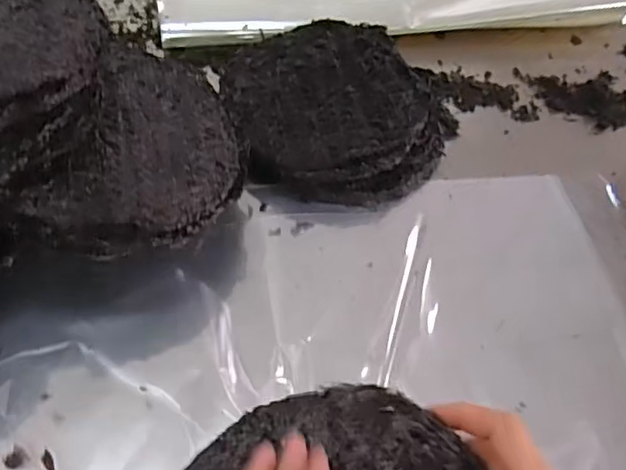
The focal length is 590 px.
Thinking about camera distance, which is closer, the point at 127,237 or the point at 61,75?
the point at 61,75

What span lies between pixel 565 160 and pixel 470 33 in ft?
0.754

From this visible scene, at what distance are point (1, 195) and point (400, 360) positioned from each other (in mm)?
308

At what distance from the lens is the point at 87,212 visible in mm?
399

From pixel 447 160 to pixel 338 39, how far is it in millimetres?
169

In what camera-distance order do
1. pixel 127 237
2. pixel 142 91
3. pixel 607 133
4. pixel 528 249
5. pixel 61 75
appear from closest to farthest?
pixel 61 75 → pixel 127 237 → pixel 142 91 → pixel 528 249 → pixel 607 133

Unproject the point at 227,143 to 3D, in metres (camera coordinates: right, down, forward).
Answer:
(-0.071, -0.076, 0.490)

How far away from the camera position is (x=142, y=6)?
2.372 ft

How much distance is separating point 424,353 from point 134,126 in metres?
0.291

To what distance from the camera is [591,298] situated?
51.4 cm

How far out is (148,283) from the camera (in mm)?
500

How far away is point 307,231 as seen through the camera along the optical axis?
53.5 cm

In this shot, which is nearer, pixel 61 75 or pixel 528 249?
pixel 61 75

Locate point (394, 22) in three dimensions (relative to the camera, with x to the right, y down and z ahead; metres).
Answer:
(0.096, -0.249, 0.694)

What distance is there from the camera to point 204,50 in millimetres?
669

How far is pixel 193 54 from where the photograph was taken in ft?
2.182

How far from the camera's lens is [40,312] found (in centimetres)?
46.4

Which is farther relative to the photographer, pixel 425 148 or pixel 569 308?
pixel 425 148

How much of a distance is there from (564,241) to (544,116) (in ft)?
0.591

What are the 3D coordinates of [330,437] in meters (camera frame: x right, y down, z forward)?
(0.010, 0.113, 0.331)

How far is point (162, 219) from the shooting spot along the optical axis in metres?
0.415

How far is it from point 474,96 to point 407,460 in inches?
18.38

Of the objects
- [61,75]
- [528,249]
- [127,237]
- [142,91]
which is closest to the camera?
[61,75]
